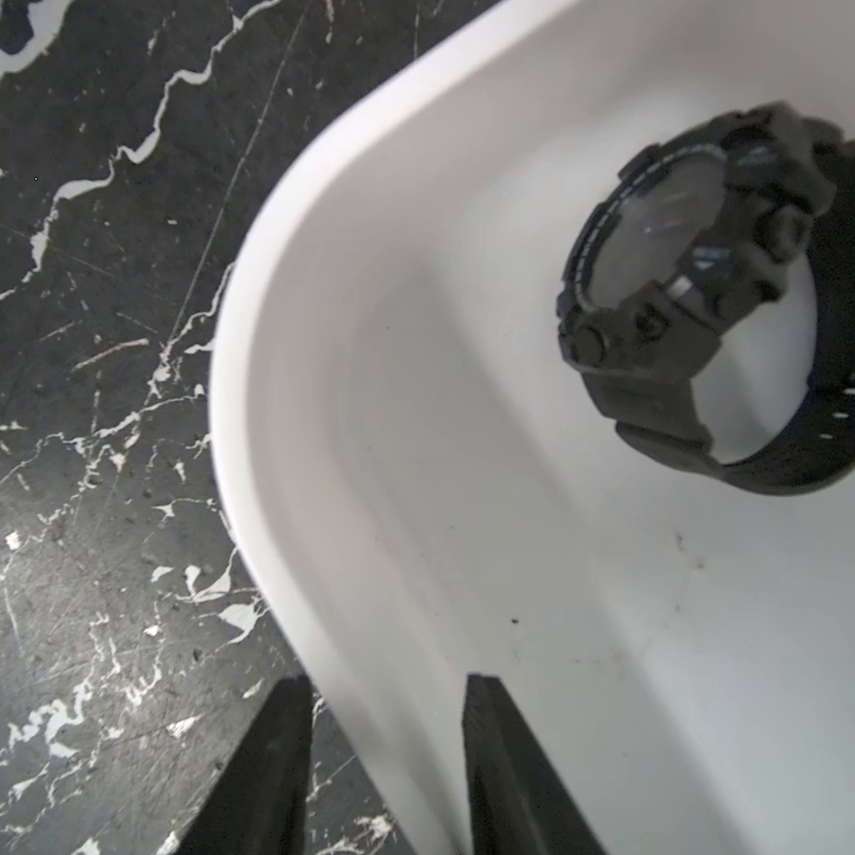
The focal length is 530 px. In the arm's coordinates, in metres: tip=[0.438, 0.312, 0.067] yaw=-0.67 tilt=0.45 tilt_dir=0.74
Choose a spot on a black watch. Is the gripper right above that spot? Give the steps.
Black watch: pixel (756, 190)
Spot straight below the gripper: (381, 588)
Gap right in the picture ≈ 0.063 m
Gap up in the picture ≈ 0.086 m
Picture right, in the arm's axes = (cos(yaw), sin(yaw)) = (cos(-0.67), sin(-0.67)) = (0.784, -0.621)
Picture up, in the arm's axes = (-sin(yaw), cos(yaw)) = (0.621, 0.784)
Move = gap right × picture right + gap up × picture up = 0.063 × (0.784, -0.621) + 0.086 × (0.621, 0.784) = (0.103, 0.028) m
Goal = tip + move = (0.438, 0.312) + (0.103, 0.028) = (0.541, 0.340) m
Length of the move = √(0.103² + 0.028²) = 0.107 m
Lined up (within 0.02 m)? 0.107 ≥ 0.02, so no
